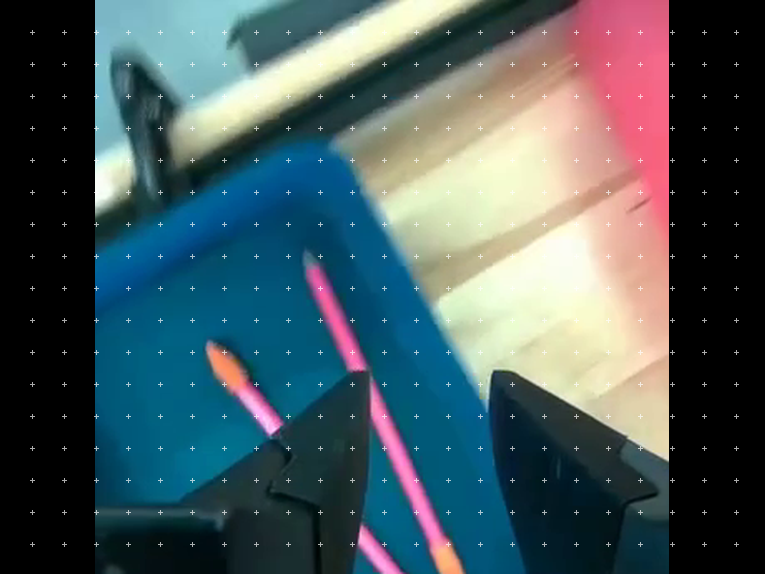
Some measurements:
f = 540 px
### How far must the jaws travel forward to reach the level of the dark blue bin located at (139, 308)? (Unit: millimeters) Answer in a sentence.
The along-axis distance from the fingertips to the dark blue bin located at (139, 308) works out to 143 mm.

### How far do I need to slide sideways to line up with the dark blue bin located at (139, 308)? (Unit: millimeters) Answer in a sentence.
To be in line with the dark blue bin located at (139, 308), the fingertips should slide 130 mm to the left.

